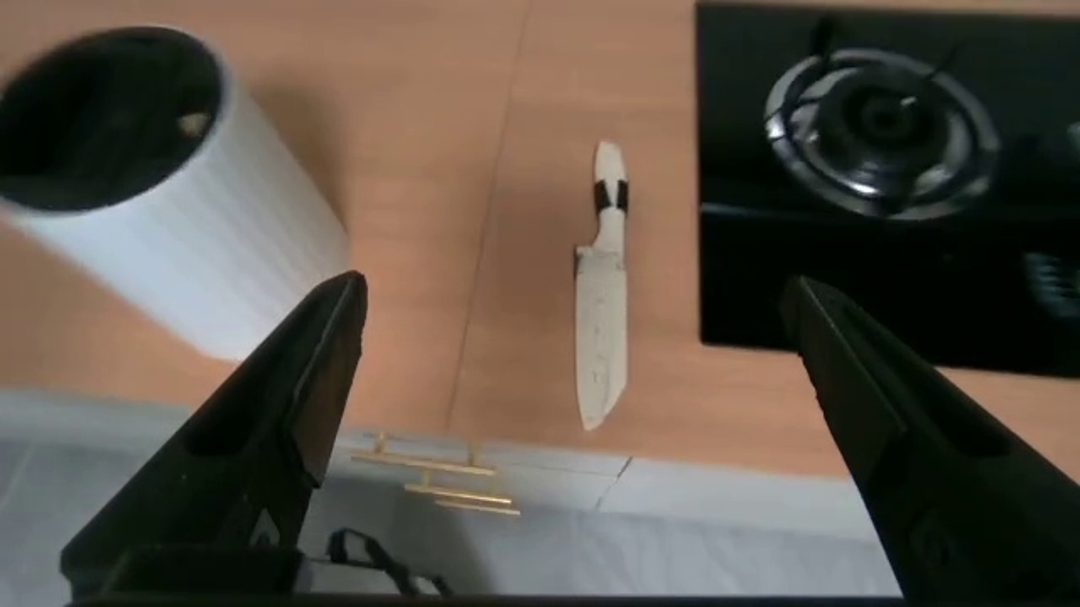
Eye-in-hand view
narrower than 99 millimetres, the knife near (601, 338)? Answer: Yes
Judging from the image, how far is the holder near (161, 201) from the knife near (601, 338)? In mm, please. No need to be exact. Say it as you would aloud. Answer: Three hundred four millimetres
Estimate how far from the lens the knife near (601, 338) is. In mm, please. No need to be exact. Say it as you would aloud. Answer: Four hundred forty-one millimetres
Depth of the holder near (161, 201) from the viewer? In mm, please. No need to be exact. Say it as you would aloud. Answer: Two hundred eighty-five millimetres
